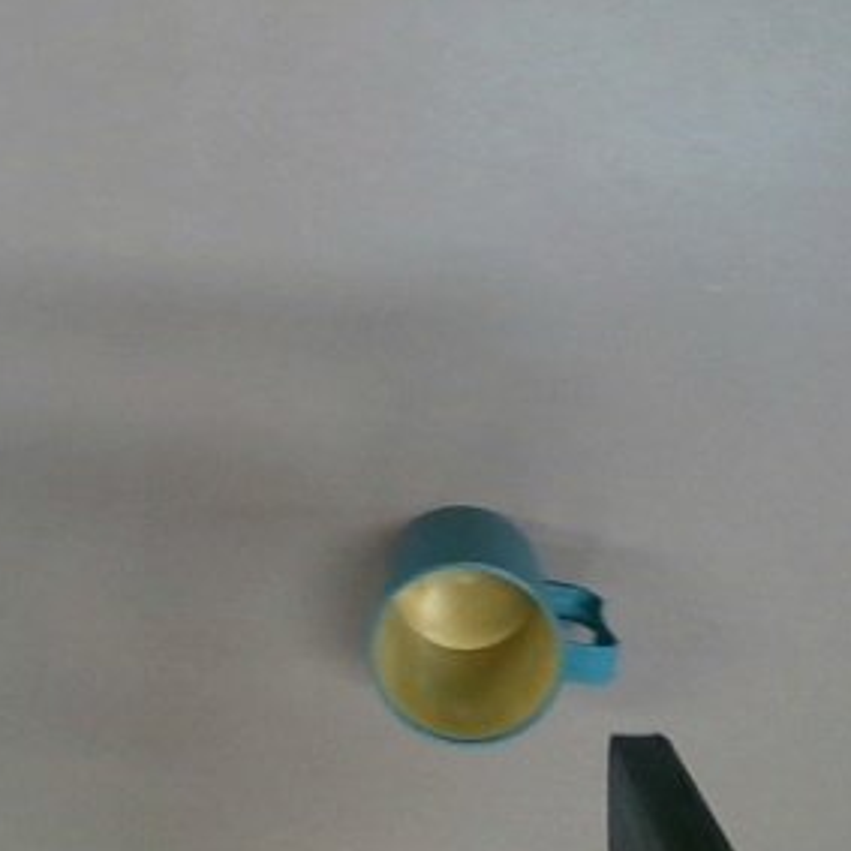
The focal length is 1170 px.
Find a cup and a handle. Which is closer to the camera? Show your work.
Cup: at (479, 639), depth ≈ 57.0 cm
Handle: at (599, 663), depth ≈ 49.1 cm
Depths: 49.1 < 57.0
Answer: handle
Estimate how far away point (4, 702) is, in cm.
61.5
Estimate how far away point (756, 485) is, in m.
0.556
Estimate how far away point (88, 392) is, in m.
0.588
